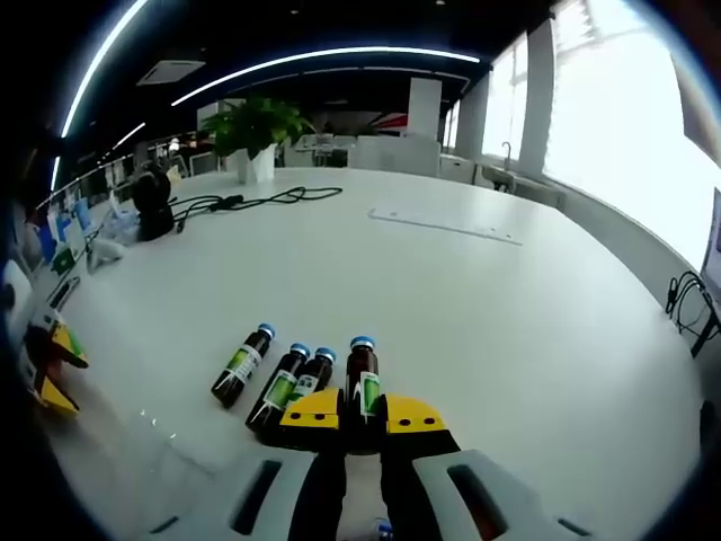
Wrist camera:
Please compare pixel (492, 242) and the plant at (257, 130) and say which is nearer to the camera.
pixel (492, 242)

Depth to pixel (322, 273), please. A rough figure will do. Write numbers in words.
twenty-six centimetres

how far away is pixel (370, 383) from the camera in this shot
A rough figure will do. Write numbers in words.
eleven centimetres

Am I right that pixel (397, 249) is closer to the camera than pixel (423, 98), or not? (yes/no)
yes

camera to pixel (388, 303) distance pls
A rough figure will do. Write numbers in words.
twenty-two centimetres

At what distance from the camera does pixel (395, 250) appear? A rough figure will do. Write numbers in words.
thirty-two centimetres

